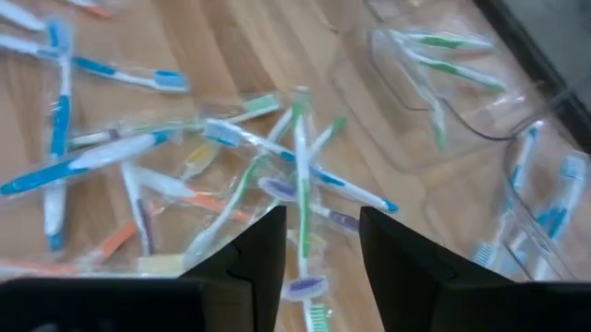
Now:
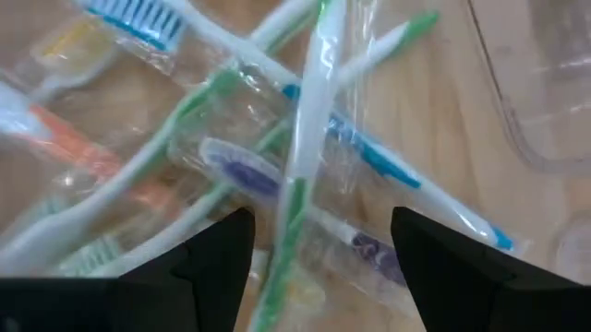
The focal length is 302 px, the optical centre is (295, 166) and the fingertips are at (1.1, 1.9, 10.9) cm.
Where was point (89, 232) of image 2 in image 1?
[220, 235]
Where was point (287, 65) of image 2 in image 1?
[286, 147]
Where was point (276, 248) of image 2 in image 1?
[301, 223]
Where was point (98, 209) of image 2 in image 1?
[222, 223]
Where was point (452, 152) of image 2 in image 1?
[363, 173]
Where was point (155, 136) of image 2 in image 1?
[239, 185]
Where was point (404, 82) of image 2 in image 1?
[335, 150]
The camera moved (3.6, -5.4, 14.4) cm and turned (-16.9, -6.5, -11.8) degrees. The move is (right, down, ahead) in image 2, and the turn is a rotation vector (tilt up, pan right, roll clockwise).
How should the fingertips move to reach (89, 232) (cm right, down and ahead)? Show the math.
Same point in image 1: (220, 235)
Lens distortion: small
With the camera's turn undone = (220, 235) rotated by (16.9, 6.5, 11.8) degrees = (253, 132)
Parallax in x = 253 - 89 = 164 px
Pixels from centre = 253 - 295 = -42 px
Depth = (focal length * move right - pixels from centre * move ahead) / parallax = (302 * 3.6 - (-42) * 14.4) / 164 = (1087.2 - (-604.8)) / 164 = 1692 / 164 = 10.3 cm
Right of the camera = (x - centre x) * depth / focal length = (89 - 295) * 10.3 / 302 = -7.0 cm
Down from the camera = (y - centre y) * depth / focal length = (232 - 166) * 10.3 / 302 = 2.3 cm
From the fingertips = (right, down, depth) - fingertips = (-7.0, 2.3, 10.3) - (1.1, 1.9, 10.9) = (-8.1, 0.4, -0.6) cm
Between the fingers? no
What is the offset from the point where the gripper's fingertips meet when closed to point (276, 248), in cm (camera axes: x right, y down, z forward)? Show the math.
Same point in image 1: (301, 223)
Lens distortion: small
With the camera's turn undone = (301, 223) rotated by (16.9, 6.5, 11.8) degrees = (333, 137)
Parallax in y = 137 - 248 = -111 px
Pixels from centre = 137 - 166 = -29 px
Depth = (focal length * move down - pixels from centre * move ahead) / parallax = (302 * (-5.4) - (-29) * 14.4) / (-111) = (-1630.8 - (-417.6)) / (-111) = -1213.2 / (-111) = 10.9 cm
Right of the camera = (x - centre x) * depth / focal length = (276 - 295) * 10.9 / 302 = -0.7 cm
Down from the camera = (y - centre y) * depth / focal length = (248 - 166) * 10.9 / 302 = 3.0 cm
From the fingertips = (right, down, depth) - fingertips = (-0.7, 3.0, 10.9) - (1.1, 1.9, 10.9) = (-1.8, 1.1, 0.0) cm
Between the fingers? maybe
